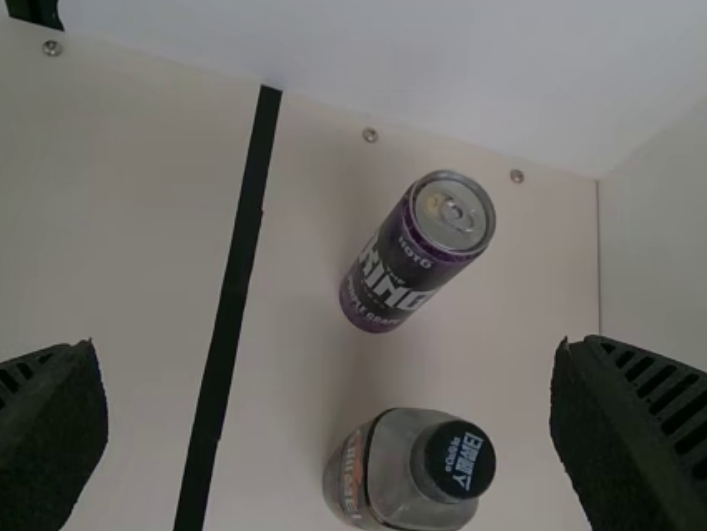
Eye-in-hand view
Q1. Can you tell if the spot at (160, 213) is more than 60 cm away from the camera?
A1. No.

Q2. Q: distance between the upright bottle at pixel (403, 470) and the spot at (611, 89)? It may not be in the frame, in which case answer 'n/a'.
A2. ~35.6 cm

